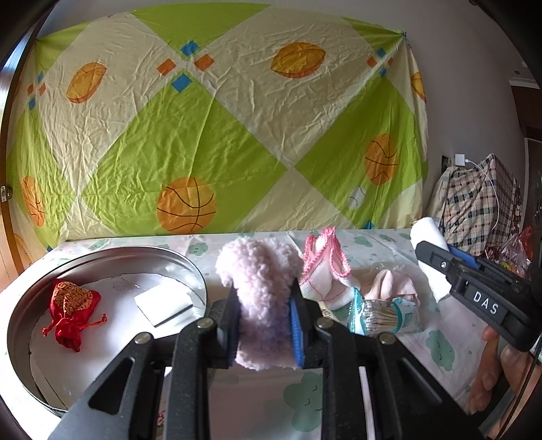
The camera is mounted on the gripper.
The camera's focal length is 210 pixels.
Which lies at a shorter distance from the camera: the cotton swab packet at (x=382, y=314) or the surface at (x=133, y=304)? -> The cotton swab packet at (x=382, y=314), by the look of it.
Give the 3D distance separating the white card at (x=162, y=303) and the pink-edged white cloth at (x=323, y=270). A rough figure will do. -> 19 centimeters
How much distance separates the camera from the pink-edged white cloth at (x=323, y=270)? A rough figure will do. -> Depth: 24 centimeters.
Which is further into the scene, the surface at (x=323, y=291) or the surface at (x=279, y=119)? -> It's the surface at (x=279, y=119).
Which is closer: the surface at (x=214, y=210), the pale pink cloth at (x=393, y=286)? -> The pale pink cloth at (x=393, y=286) is in front.
